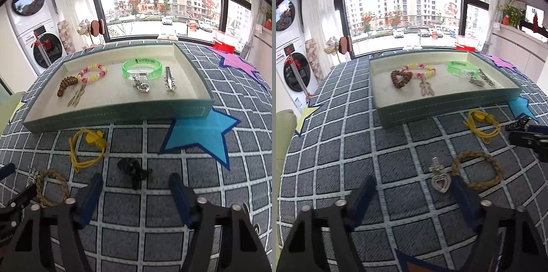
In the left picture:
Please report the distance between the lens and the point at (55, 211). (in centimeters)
Somewhere near 6.0 centimeters.
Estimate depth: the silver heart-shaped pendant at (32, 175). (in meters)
About 0.139 meters from the camera.
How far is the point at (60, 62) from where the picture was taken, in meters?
Roughly 0.363 meters from the viewpoint.
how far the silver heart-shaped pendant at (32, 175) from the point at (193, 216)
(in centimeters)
My estimate is 20.6 centimeters.
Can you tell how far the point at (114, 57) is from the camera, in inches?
Maybe 10.4 inches.
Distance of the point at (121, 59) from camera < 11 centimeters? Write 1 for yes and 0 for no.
0
